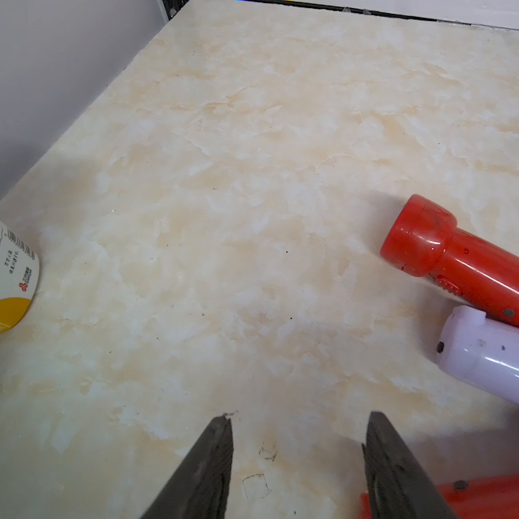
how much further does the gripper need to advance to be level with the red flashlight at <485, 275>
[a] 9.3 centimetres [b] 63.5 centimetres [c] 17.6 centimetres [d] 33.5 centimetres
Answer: a
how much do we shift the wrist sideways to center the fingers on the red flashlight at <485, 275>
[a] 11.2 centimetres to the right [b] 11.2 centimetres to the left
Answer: a
